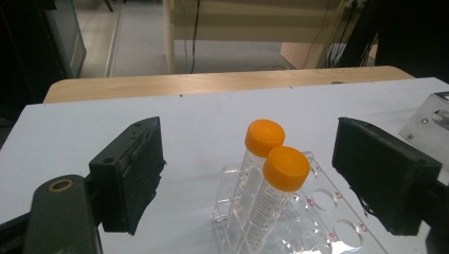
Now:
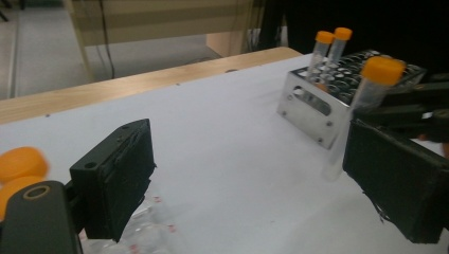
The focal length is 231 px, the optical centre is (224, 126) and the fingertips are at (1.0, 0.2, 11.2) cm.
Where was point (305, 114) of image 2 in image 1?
[443, 142]
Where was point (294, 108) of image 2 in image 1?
[428, 133]
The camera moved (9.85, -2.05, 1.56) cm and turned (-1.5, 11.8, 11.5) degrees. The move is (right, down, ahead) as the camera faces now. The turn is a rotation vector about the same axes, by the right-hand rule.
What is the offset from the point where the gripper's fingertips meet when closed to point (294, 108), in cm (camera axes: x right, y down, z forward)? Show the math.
Same point in image 1: (428, 133)
Lens distortion: small
Without the rotation = (428, 133) rotated by (1.5, -11.8, -11.5) degrees = (353, 96)
Disparity in x = 353 - 294 = 59 px
Pixels from centre = 353 - 224 = 129 px
Depth = (focal length * move right - pixels from centre * move ahead) / disparity = (231 * 9.85 - 129 * 1.56) / 59 = (2275.35 - 201.24) / 59 = 2074.11 / 59 = 35.2 cm
Right of the camera ~ 10.9 cm
Down from the camera ~ -2.8 cm
From the fingertips = (right, down, depth) - fingertips = (10.9, -2.8, 35.2) - (1.0, 0.2, 11.2) = (9.9, -3.0, 24.0) cm
Would the fingertips close on that exact spot? no
